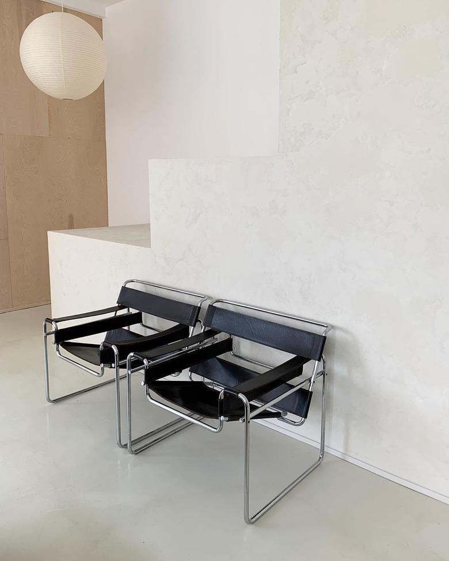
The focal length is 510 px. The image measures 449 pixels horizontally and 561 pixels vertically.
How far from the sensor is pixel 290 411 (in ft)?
7.84

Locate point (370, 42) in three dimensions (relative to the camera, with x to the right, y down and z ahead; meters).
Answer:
(0.60, -0.98, 2.12)

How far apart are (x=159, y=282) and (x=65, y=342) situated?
0.67 metres

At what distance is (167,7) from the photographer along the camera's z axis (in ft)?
15.6

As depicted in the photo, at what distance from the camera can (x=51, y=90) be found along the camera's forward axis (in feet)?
12.0

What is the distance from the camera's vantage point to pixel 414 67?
79.0 inches

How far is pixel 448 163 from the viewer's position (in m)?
1.97

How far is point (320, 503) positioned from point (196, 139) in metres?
3.50

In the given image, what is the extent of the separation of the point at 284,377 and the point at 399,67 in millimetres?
1344

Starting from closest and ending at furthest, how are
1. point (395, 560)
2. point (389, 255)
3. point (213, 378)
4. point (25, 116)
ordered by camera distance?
point (395, 560) < point (389, 255) < point (213, 378) < point (25, 116)

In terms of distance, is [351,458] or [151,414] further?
[151,414]

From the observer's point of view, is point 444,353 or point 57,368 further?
point 57,368

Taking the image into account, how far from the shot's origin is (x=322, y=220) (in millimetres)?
2373

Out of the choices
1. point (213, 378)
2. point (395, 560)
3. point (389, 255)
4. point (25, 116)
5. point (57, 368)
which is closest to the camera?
point (395, 560)

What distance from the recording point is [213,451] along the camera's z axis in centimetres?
254

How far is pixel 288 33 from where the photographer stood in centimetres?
237

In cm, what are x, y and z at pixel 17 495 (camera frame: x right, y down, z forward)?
(-88, 91, 218)

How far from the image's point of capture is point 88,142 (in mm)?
5523

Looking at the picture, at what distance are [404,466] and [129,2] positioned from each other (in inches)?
193

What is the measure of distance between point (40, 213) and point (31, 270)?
591mm

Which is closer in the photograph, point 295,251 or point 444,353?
point 444,353

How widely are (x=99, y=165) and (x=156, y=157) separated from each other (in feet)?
2.82

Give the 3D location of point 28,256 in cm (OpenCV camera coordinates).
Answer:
(-198, -24, 519)
